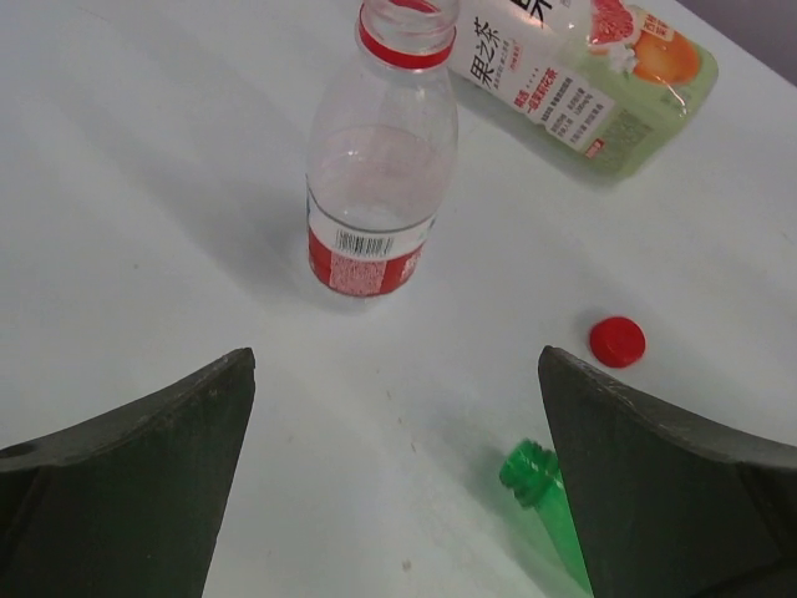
Which way to the red cap @ (615, 339) from the tool tip, left or right?
right
Would moving the gripper 0.1 m in its pointing direction leave it still before the wider bottle @ (382, 137)? Return a boolean.
false
What distance along the pointing axis separates the jaws from the red cap @ (615, 339)? I need it in metres.
0.089 m
How far do I need to slide sideways to line up with the wider bottle @ (382, 137)? I need it in metres.
0.005 m to the left
Give me the fingertip distance to the small green bottle @ (529, 472). I need it in metres.
0.122 m
